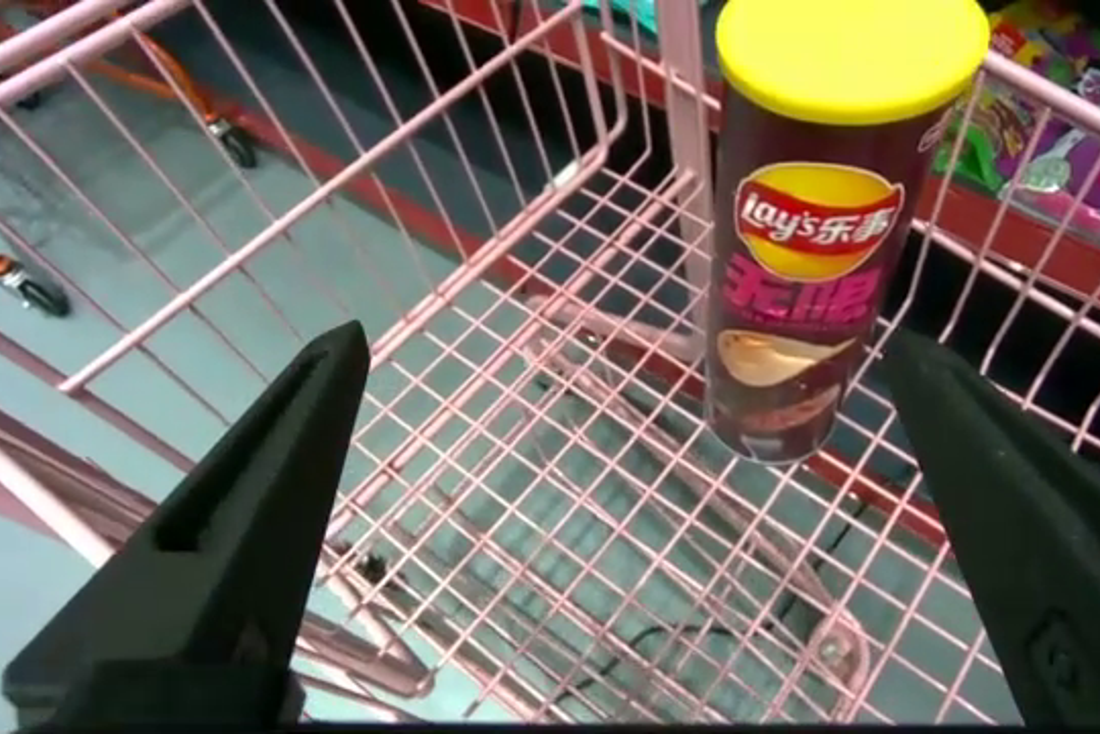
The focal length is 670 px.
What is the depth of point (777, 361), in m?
0.266
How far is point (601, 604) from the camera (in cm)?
88.4
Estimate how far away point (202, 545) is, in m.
0.081
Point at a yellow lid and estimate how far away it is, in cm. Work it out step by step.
Position in the image: (840, 62)
Edges: (722, 63), (980, 63)
Apparent size = 980 − 722 = 258 px
Real size ≈ 6.5 cm
Distance = focal length × real size ÷ apparent size = 670 × 6.5 ÷ 258 = 16.9 cm
